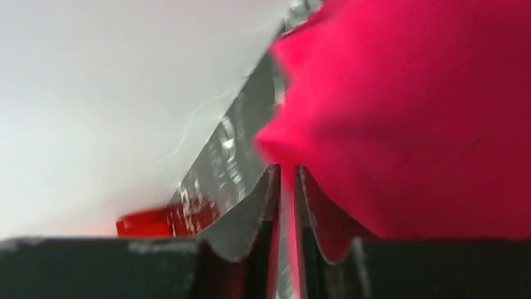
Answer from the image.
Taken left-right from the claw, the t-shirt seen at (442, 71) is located 4.7 centimetres to the right.
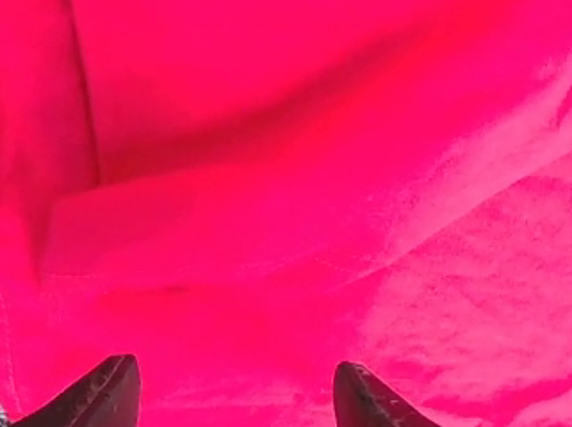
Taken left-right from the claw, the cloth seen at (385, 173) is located 4.0 centimetres to the right.
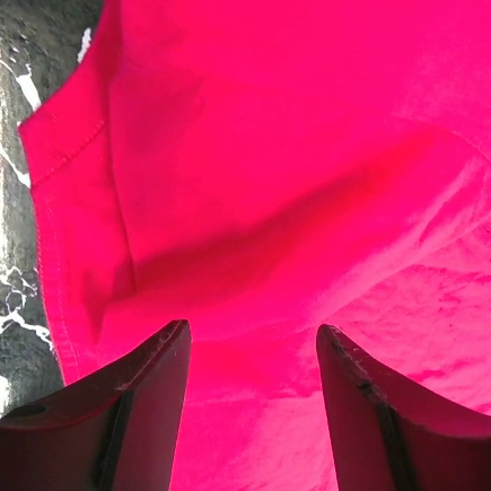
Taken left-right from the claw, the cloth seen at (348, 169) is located 4.1 centimetres to the right.
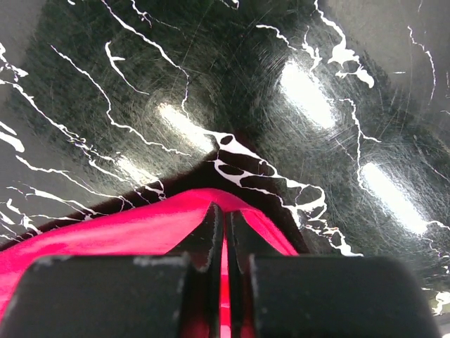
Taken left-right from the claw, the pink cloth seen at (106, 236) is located 8.1 centimetres to the left.
